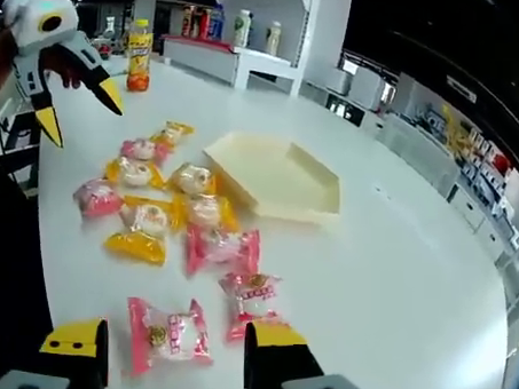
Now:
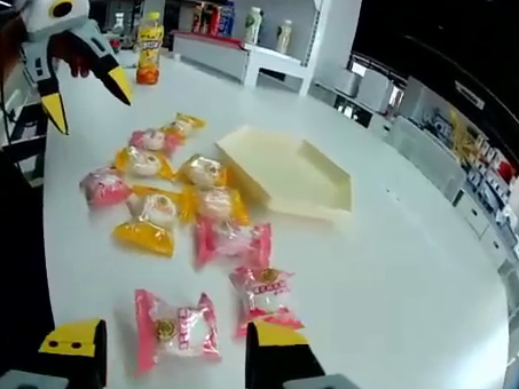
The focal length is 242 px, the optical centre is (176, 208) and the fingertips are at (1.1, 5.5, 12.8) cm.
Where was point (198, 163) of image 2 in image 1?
[188, 171]
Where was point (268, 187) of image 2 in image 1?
[255, 192]
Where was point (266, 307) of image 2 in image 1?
[255, 311]
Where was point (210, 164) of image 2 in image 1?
[199, 172]
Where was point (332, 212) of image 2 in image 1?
[320, 215]
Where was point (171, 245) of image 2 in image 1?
[162, 253]
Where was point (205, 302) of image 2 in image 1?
[195, 309]
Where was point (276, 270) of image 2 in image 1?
[264, 275]
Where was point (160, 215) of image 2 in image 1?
[152, 225]
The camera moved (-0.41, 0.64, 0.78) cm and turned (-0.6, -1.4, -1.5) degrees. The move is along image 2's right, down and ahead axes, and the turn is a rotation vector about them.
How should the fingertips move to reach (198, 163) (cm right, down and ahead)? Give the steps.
Match in image 1: (188, 171)
Lens distortion: small
Without the rotation = (188, 171) rotated by (0.6, 1.4, 1.5) degrees = (195, 169)
Parallax in y = 169 − 163 = 6 px, too small to triangulate
Depth ≈ 27.4 cm
Right of the camera ≈ 2.6 cm
Down from the camera ≈ -5.2 cm
Offset = (right, down, depth) − fingertips = (2.6, -5.2, 27.4) − (1.1, 5.5, 12.8) = (1.5, -10.7, 14.6) cm
Would the fingertips close on that exact spot? no
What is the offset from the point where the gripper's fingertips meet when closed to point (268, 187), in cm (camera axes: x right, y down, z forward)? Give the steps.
Match in image 1: (255, 192)
Lens distortion: small
Without the rotation = (255, 192) rotated by (0.6, 1.4, 1.5) degrees = (262, 191)
Parallax in x = 262 − 268 = -6 px, too small to triangulate
Depth ≈ 28.9 cm
Right of the camera ≈ 11.7 cm
Down from the camera ≈ -2.7 cm
Offset = (right, down, depth) − fingertips = (11.7, -2.7, 28.9) − (1.1, 5.5, 12.8) = (10.6, -8.2, 16.1) cm
Would the fingertips close on that exact spot? no
